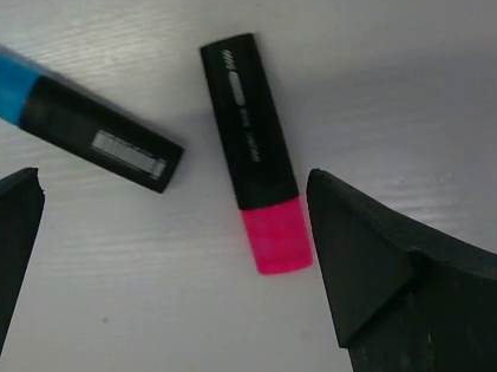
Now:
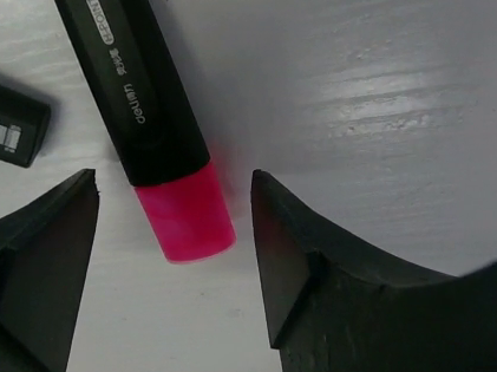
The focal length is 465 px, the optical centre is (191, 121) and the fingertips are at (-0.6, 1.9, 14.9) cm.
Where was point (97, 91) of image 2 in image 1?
[226, 137]
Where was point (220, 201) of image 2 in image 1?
[304, 227]
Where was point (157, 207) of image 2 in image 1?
[256, 226]
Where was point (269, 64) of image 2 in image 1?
[343, 131]
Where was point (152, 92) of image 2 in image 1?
[264, 139]
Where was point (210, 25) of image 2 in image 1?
[304, 100]
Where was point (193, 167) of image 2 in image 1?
[285, 197]
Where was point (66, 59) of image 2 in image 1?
[201, 117]
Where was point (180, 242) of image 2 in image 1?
[269, 257]
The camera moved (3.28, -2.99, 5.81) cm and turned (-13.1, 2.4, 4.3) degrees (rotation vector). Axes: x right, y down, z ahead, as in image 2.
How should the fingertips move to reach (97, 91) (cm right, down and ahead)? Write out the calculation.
Match in image 1: (226, 137)
Lens distortion: small
Without the rotation = (226, 137) rotated by (13.1, -2.4, -4.3) degrees = (204, 28)
Shift in x = 204 - 97 = 107 px
Pixels from centre = 204 - 191 = 13 px
Depth = (focal length * move right - pixels from centre * move ahead) / shift = (465 * 3.28 - 13 * 5.81) / 107 = (1525.2 - 75.53) / 107 = 1449.67 / 107 = 13.5 cm
Right of the camera = (x - centre x) * depth / focal length = (97 - 191) * 13.5 / 465 = -2.7 cm
Down from the camera = (y - centre y) * depth / focal length = (91 - 121) * 13.5 / 465 = -0.9 cm
From the fingertips = (right, down, depth) - fingertips = (-2.7, -0.9, 13.5) - (-0.6, 1.9, 14.9) = (-2.1, -2.8, -1.4) cm
Is that point where the fingertips would close? no
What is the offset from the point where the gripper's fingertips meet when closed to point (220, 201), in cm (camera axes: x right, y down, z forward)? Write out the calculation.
Match in image 1: (304, 227)
Lens distortion: small
Without the rotation = (304, 227) rotated by (13.1, -2.4, -4.3) degrees = (285, 111)
Shift in y = 111 - 201 = -90 px
Pixels from centre = 111 - 121 = -10 px
Depth = (focal length * move down - pixels from centre * move ahead) / shift = (465 * (-2.99) - (-10) * 5.81) / (-90) = (-1390.35 - (-58.1)) / (-90) = -1332.25 / (-90) = 14.8 cm
Right of the camera = (x - centre x) * depth / focal length = (220 - 191) * 14.8 / 465 = 0.9 cm
Down from the camera = (y - centre y) * depth / focal length = (201 - 121) * 14.8 / 465 = 2.5 cm
From the fingertips = (right, down, depth) - fingertips = (0.9, 2.5, 14.8) - (-0.6, 1.9, 14.9) = (1.5, 0.6, -0.1) cm
Is that point where the fingertips would close? yes
